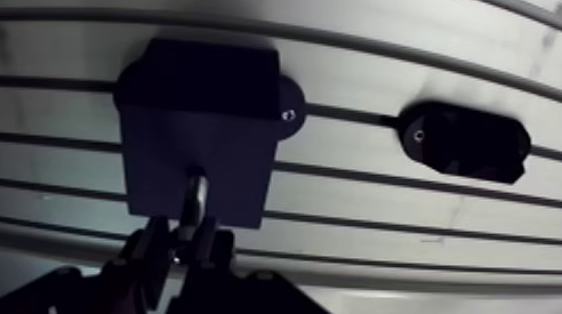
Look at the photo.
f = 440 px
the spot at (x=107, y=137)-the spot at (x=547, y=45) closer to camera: spot at (x=547, y=45)
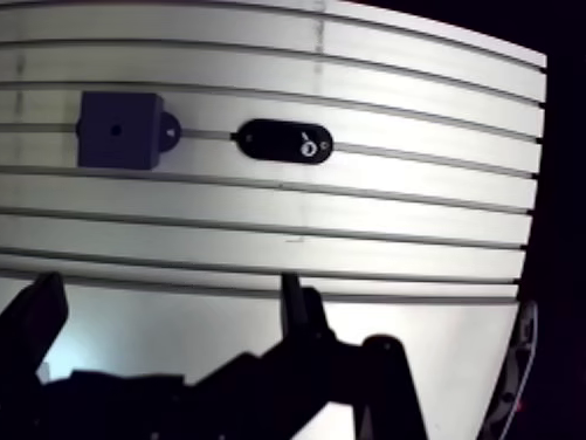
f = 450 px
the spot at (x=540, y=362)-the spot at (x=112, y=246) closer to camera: spot at (x=112, y=246)
